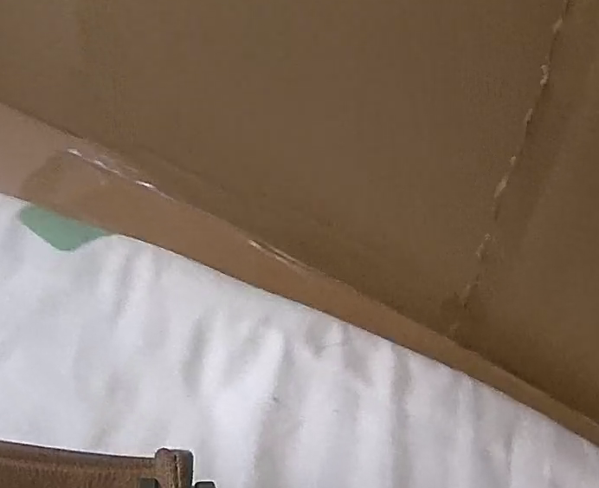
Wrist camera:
depth reading for pixel (176, 273): 255 mm
pixel (174, 327) observed depth: 240 mm
deeper object, pixel (388, 74) vs pixel (110, 356): Pixel (110, 356)
larger camera distance pixel (563, 377) or pixel (183, 149): Pixel (183, 149)
pixel (501, 348) depth value: 239 mm
pixel (501, 348) to pixel (563, 377) straight line: 27 mm
pixel (388, 74) → pixel (183, 149) length: 117 mm
